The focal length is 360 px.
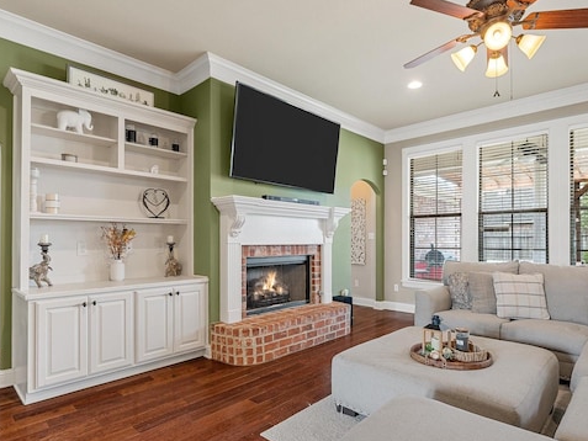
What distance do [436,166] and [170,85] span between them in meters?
3.82

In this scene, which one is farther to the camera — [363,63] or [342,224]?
[342,224]

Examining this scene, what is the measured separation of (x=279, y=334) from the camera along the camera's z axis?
3.57 m

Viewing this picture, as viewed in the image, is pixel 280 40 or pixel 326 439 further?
pixel 280 40

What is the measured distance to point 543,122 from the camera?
434 centimetres

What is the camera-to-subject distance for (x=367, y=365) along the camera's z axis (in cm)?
214

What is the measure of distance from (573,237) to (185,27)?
4.73m

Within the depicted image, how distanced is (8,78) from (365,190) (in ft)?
15.8

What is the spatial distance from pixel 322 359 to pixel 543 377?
78.2 inches

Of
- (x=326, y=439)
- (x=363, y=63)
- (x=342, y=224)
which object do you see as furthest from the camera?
(x=342, y=224)

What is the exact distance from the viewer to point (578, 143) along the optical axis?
410 cm

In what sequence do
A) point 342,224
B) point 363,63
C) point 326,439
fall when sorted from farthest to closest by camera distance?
point 342,224 → point 363,63 → point 326,439

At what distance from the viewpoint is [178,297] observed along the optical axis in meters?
3.46

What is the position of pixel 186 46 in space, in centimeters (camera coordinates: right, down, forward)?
(-97, -160, 345)

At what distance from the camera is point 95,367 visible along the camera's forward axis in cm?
295

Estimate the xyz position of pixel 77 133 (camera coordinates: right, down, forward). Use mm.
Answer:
(-1845, -739, 3268)

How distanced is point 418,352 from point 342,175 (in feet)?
10.9

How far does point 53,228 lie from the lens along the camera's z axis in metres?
3.30

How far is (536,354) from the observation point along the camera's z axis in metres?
2.19

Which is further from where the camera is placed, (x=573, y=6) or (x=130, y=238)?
(x=130, y=238)

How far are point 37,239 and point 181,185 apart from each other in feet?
4.44

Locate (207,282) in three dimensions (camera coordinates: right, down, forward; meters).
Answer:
(-0.85, 0.63, 3.65)

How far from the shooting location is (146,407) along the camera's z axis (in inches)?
102
